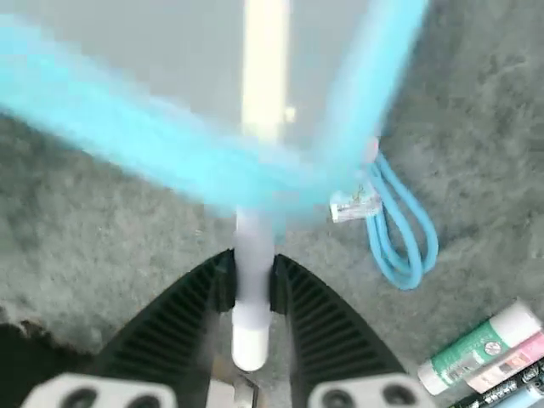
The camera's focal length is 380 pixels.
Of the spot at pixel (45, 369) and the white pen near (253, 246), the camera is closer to the white pen near (253, 246).
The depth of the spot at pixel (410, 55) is 18.4 cm.
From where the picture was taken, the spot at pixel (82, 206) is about 22.1 cm away.
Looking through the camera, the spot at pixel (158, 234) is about 22.8 cm away.
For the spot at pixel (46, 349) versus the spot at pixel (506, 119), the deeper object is the spot at pixel (46, 349).
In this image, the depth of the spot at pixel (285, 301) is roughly 11.8 cm.
